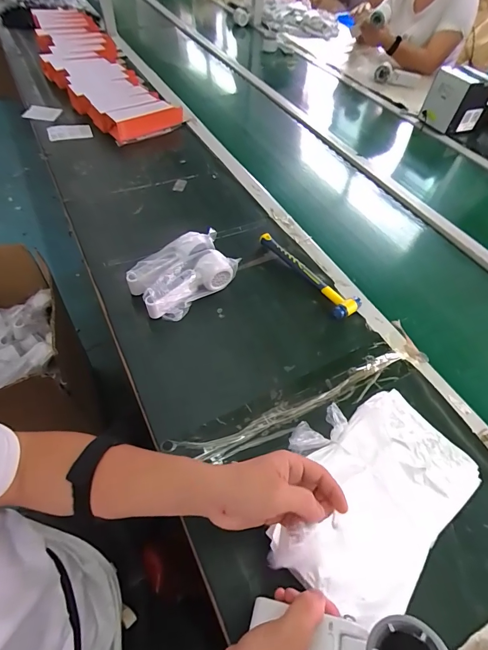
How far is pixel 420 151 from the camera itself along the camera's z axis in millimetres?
1218

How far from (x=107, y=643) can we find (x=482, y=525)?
486 mm

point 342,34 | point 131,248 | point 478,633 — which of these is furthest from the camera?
point 342,34

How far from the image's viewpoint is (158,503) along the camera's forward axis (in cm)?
35.2

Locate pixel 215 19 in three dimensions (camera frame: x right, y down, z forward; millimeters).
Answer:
(-177, -1923, 2224)

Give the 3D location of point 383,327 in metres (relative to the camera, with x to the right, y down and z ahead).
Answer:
(0.248, 0.005, 0.630)

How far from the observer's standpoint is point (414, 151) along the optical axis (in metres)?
1.224

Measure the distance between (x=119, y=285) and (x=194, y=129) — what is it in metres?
0.628

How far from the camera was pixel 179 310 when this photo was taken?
60.9 centimetres

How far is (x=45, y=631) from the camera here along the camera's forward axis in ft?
1.159

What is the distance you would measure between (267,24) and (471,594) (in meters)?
2.159

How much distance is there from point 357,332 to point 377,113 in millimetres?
1416

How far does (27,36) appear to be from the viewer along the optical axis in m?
1.322

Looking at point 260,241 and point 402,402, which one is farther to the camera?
point 260,241

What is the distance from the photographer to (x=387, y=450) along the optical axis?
423mm

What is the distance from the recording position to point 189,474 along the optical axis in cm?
34.3

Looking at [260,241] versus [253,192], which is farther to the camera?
[253,192]

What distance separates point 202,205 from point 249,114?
0.820 m

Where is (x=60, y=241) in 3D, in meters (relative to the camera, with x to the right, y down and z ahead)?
(-0.912, -0.413, 1.751)

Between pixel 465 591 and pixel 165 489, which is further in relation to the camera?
pixel 465 591

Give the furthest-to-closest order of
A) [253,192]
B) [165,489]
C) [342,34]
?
[342,34] > [253,192] > [165,489]

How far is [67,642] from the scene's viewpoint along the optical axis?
378 millimetres

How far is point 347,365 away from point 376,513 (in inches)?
9.23
